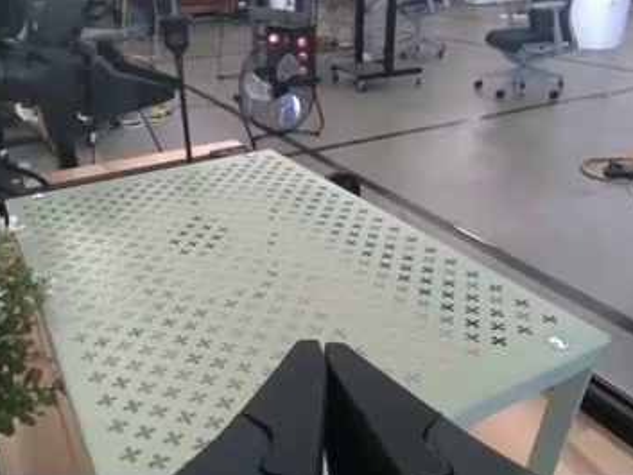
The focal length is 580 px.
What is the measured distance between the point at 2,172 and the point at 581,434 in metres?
0.651

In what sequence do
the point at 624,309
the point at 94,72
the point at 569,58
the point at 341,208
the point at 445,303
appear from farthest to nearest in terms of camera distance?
the point at 569,58
the point at 624,309
the point at 94,72
the point at 341,208
the point at 445,303

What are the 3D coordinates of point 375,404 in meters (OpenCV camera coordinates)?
(0.008, 0.022, 0.077)

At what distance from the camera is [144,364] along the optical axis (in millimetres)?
239

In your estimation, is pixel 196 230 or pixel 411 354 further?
pixel 196 230

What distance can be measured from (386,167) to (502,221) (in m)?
0.800

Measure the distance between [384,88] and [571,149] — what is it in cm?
174.6

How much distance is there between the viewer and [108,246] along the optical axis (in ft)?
1.098

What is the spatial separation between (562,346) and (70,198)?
32.3cm

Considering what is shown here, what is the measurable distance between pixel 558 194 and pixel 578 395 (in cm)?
279.0

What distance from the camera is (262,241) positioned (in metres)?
0.343

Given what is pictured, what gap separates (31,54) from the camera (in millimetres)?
499

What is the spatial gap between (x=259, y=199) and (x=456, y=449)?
340 millimetres

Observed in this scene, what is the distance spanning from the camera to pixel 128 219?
36.8 centimetres

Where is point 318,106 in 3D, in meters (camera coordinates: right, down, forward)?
(0.001, -0.941, 4.275)

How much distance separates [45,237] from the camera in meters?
0.345

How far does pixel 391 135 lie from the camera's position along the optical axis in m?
3.708

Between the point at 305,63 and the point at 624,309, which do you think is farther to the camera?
the point at 305,63

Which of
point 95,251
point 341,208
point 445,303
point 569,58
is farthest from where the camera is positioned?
point 569,58

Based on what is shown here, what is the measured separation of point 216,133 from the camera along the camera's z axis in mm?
3707

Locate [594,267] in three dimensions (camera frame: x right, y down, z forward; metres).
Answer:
(1.039, 0.118, 2.270)

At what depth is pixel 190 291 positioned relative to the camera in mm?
293
